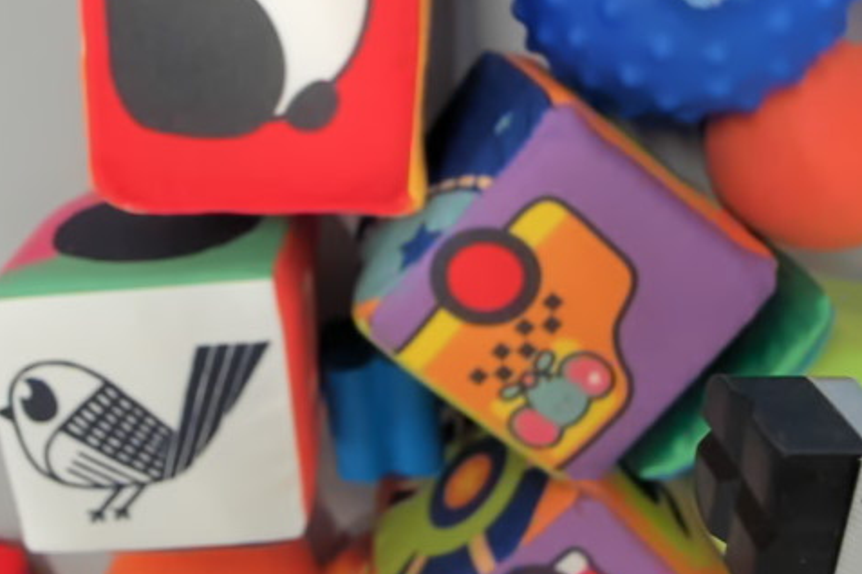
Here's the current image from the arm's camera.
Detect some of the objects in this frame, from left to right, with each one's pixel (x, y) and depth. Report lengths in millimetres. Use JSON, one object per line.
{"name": "blue plastic toy", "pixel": [384, 423], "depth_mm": 290}
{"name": "green toy", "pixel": [799, 324], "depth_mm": 237}

